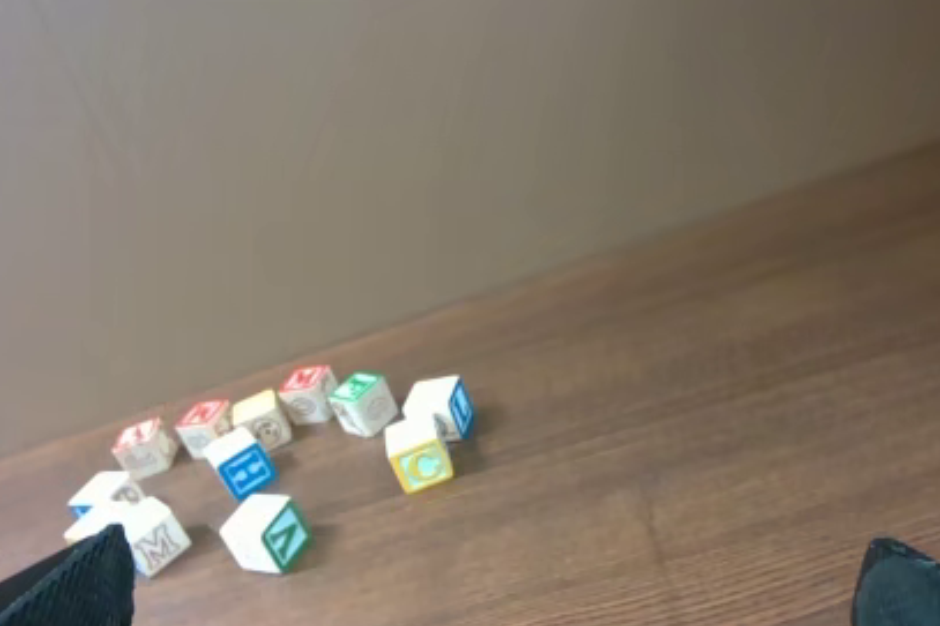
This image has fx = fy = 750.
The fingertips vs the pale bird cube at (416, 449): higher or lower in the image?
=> Lower
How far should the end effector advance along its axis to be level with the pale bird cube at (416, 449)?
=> 0.28 m
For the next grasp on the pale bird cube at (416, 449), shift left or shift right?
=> Left
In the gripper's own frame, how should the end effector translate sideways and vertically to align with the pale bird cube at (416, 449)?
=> 0.05 m left, 0.18 m down
